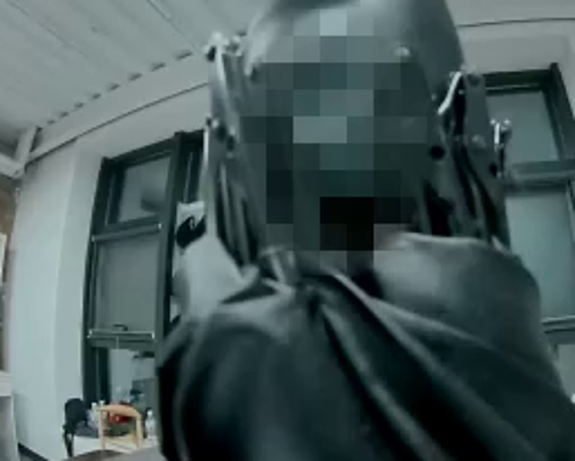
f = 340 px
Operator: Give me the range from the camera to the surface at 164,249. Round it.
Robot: It's about 94 inches away.
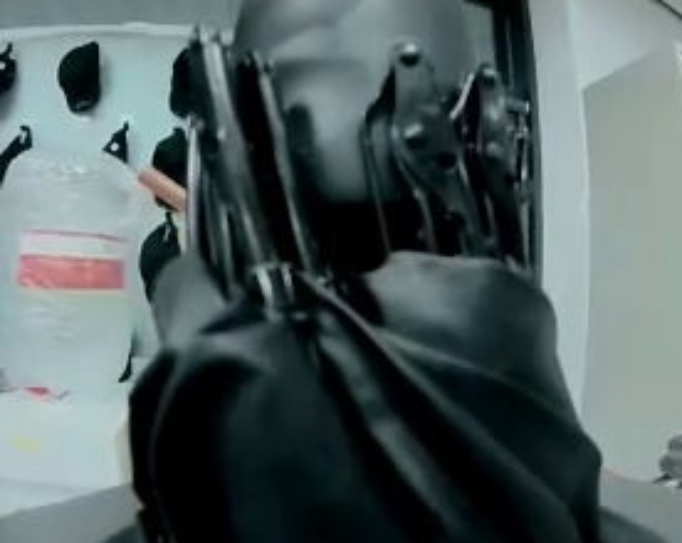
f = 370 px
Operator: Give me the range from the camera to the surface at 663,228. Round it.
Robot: It's about 34 inches away.
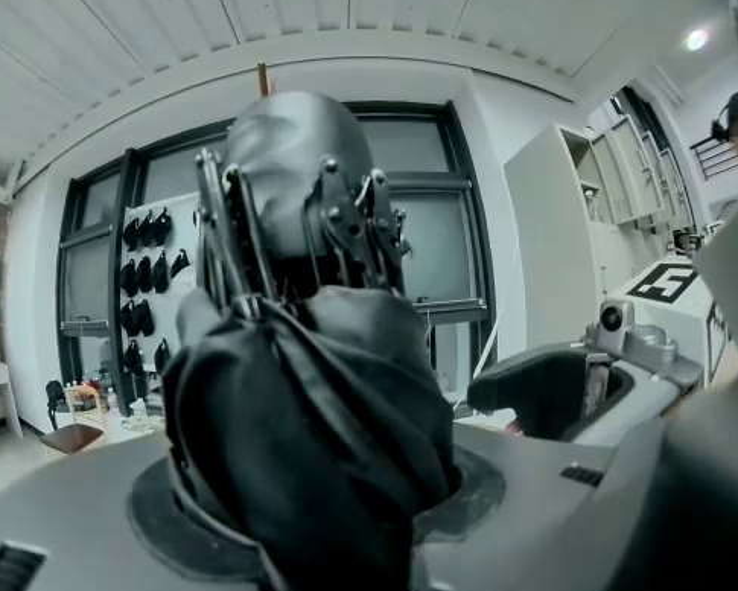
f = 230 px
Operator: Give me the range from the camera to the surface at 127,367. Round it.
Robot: It's about 43 inches away.
